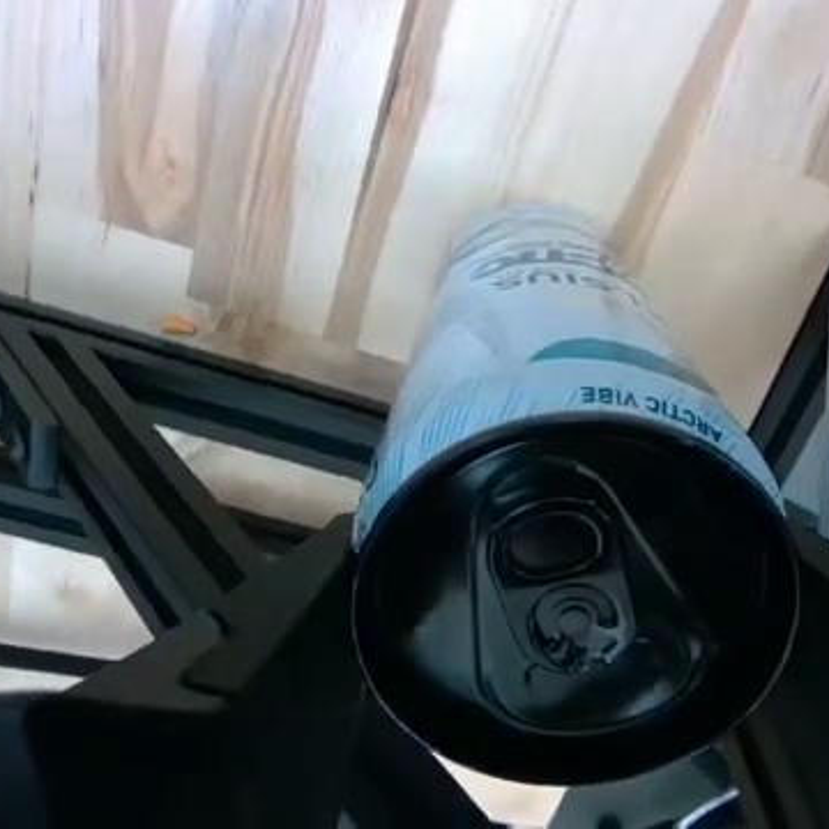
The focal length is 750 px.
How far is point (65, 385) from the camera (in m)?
0.208
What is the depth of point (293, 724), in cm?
7.3
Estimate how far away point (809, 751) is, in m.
0.089
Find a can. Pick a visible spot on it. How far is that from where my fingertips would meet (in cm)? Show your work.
Where the fingertips would meet: at (564, 553), depth ≈ 11.0 cm
Can: at (572, 613), depth ≈ 9.1 cm
Forward = object depth − fingertip depth = 9.1 − 11.0 = -1.9 cm
Right of the fingertips ≈ -0.1 cm
Down from the fingertips ≈ 0.4 cm
Distance = √(forward² + right² + down²) = √((-1.9)² + (-0.1)² + 0.4²) = 1.9 cm
